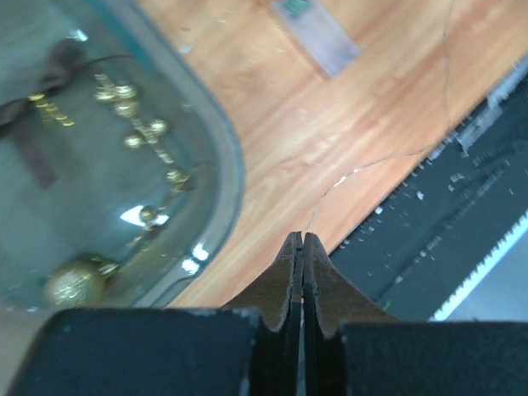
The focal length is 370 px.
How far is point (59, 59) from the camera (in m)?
0.276
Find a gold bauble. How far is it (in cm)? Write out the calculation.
Position in the image: (75, 281)
Edge pixels: (57, 269), (102, 294)
Apparent span = √((102 − 57)² + (294 − 269)²) = 51 px
Physical span ≈ 3.6 cm
Distance from the camera = focal length × physical span / apparent span = 370 × 3.6 / 51 = 26.1 cm
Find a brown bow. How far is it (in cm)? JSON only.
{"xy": [24, 134], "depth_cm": 27.2}
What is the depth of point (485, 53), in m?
0.359
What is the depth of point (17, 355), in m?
0.284
